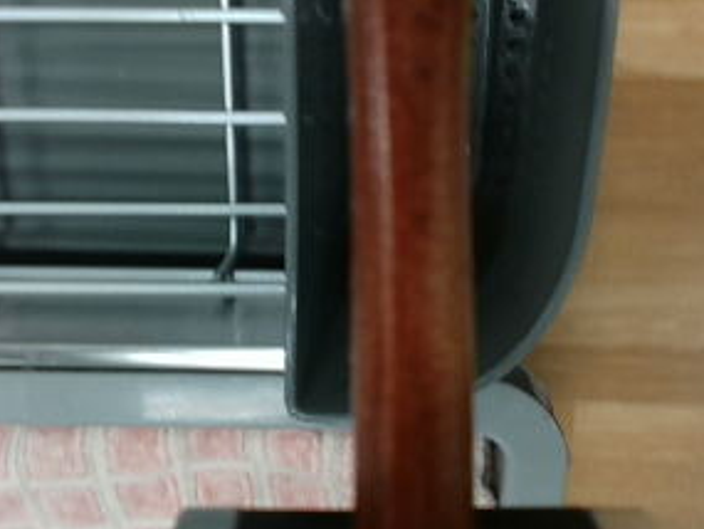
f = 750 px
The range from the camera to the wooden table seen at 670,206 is 29 centimeters.
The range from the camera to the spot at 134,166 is 26 centimeters.
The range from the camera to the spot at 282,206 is 25 centimeters.
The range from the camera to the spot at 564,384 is 31 centimeters.
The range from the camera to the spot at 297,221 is 14 centimeters.
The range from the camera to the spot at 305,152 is 14 centimeters.
